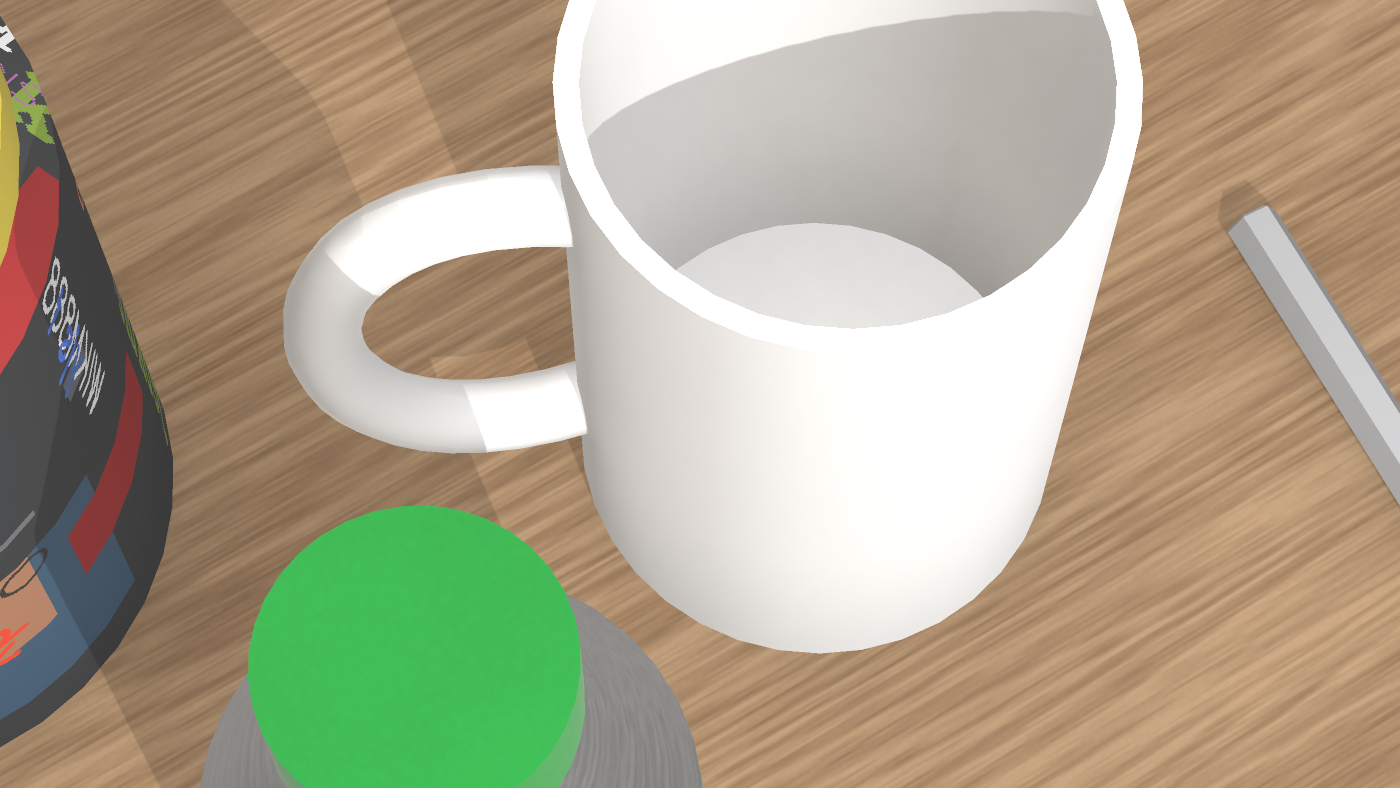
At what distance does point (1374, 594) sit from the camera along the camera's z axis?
1.585ft

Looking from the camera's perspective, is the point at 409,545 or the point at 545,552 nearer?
the point at 409,545

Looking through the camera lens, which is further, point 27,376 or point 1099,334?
point 1099,334

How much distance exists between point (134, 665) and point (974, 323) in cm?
15.4

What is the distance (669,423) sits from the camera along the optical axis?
41.8cm

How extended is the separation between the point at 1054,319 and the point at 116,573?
0.139 meters

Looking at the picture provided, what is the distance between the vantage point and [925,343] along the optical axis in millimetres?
380

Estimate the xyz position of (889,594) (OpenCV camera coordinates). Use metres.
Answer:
(0.025, 0.027, 0.460)

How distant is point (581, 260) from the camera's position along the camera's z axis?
406 mm

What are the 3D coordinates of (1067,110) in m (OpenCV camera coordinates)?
(0.046, -0.035, 0.424)

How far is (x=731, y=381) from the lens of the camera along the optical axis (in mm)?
394

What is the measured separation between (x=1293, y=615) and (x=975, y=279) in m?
0.066

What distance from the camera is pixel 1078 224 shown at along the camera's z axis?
385 mm

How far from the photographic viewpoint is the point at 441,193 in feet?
1.320

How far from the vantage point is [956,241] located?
489mm

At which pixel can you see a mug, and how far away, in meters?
(799, 223), 0.500 meters

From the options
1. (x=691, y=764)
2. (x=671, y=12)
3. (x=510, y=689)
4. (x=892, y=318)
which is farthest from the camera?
(x=892, y=318)

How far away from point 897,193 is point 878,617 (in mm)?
62
